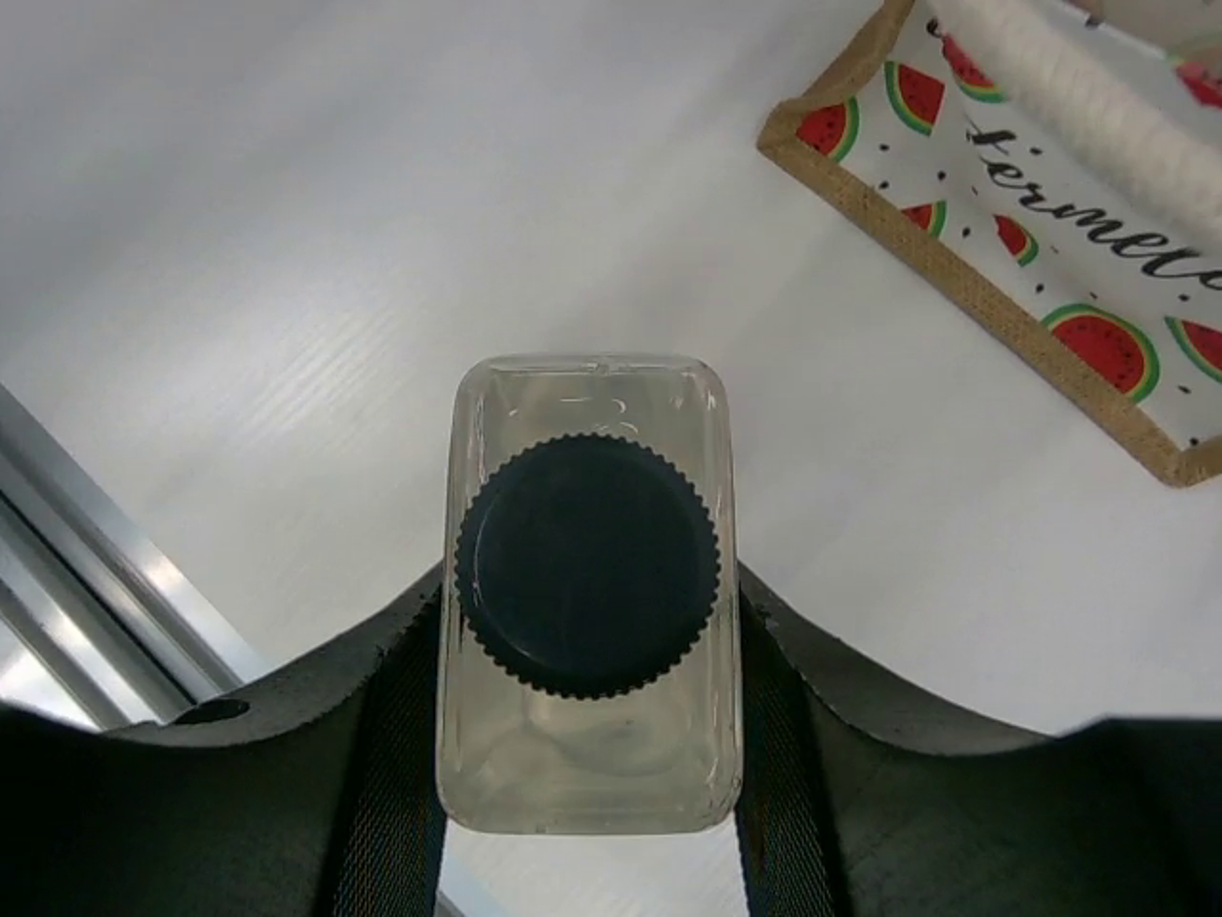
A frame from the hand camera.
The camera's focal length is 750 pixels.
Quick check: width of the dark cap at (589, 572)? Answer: 3.3 centimetres
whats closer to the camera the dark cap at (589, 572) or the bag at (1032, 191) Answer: the dark cap
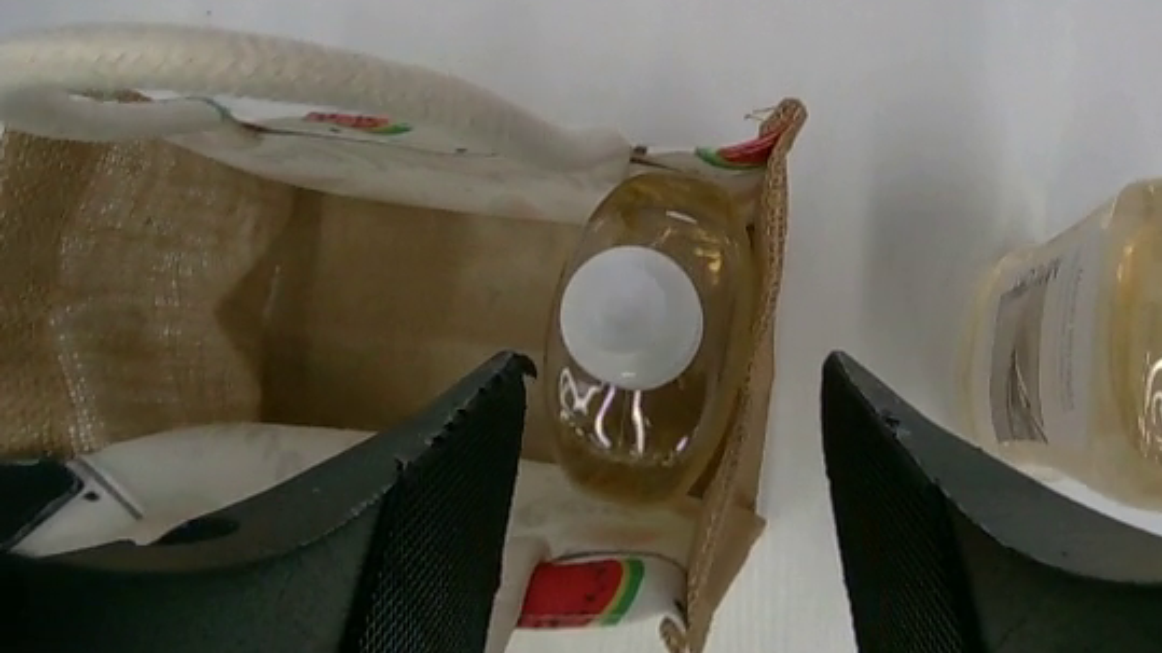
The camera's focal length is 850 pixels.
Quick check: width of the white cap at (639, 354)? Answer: 3.1 centimetres
